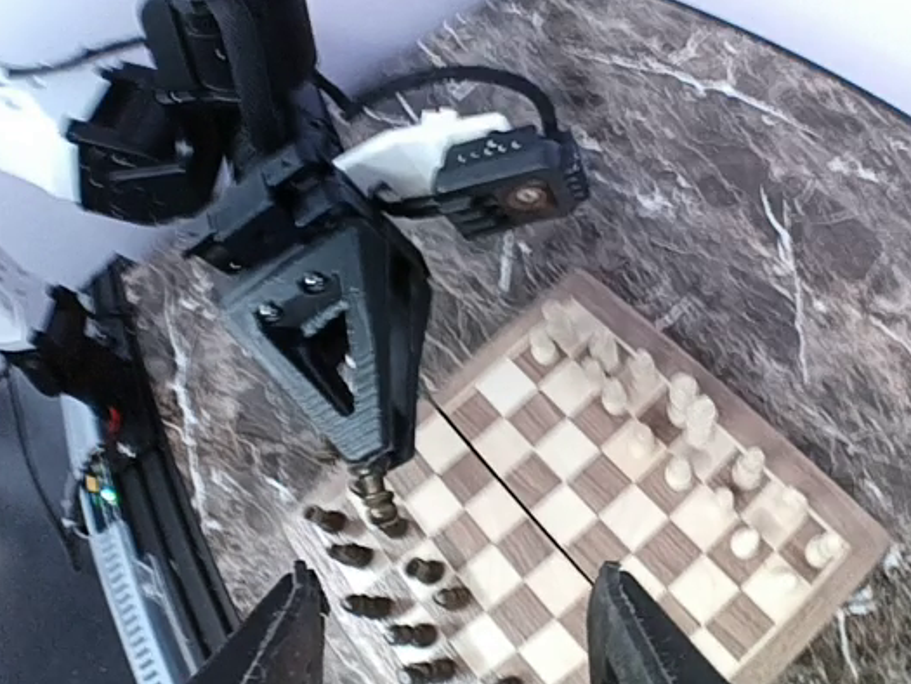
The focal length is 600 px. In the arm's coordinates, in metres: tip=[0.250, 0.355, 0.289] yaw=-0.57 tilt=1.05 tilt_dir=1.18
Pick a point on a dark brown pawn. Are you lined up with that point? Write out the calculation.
Dark brown pawn: pixel (426, 572)
Where the gripper would land if lowered vertically: (594, 625)
Error right in the picture: about -0.096 m
Error up in the picture: about 0.037 m
Picture right, in the arm's axes = (cos(yaw), sin(yaw)) = (cos(-0.57), sin(-0.57)) = (0.842, -0.540)
Picture up, in the arm's axes = (-sin(yaw), cos(yaw)) = (0.540, 0.842)
Move = error right * picture right + error up * picture up = -0.096 * (0.842, -0.540) + 0.037 * (0.540, 0.842) = (-0.061, 0.083) m
New position = tip + move = (0.250, 0.355) + (-0.061, 0.083) = (0.189, 0.438) m
Length of the move = sqrt((-0.061)^2 + 0.083^2) = 0.103 m
Lined up (within 0.02 m)? 0.103 >= 0.02, so no
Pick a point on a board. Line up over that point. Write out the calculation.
Board: pixel (526, 488)
Where the gripper would land if lowered vertically: (594, 625)
Error right in the picture: about -0.035 m
Error up in the picture: about 0.088 m
Picture right, in the arm's axes = (cos(yaw), sin(yaw)) = (cos(-0.57), sin(-0.57)) = (0.842, -0.540)
Picture up, in the arm's axes = (-sin(yaw), cos(yaw)) = (0.540, 0.842)
Move = error right * picture right + error up * picture up = -0.035 * (0.842, -0.540) + 0.088 * (0.540, 0.842) = (0.018, 0.093) m
New position = tip + move = (0.250, 0.355) + (0.018, 0.093) = (0.268, 0.448) m
Length of the move = sqrt(0.018^2 + 0.093^2) = 0.095 m
Already lined up (within 0.02 m)? 0.095 >= 0.02, so no
